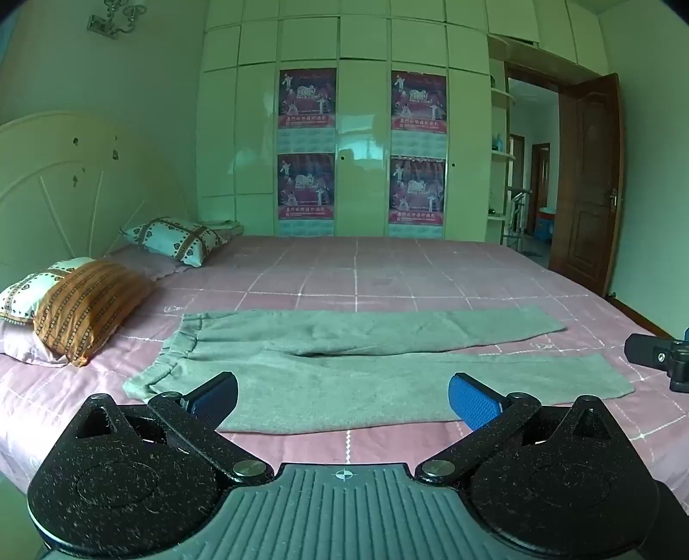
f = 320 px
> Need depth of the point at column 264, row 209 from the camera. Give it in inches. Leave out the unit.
84.2
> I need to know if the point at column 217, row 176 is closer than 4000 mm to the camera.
yes
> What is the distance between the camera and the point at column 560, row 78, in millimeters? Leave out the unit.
1959
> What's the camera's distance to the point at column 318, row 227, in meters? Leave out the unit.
2.183
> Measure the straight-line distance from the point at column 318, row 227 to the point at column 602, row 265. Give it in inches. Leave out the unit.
91.4
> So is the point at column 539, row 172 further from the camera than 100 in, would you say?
yes
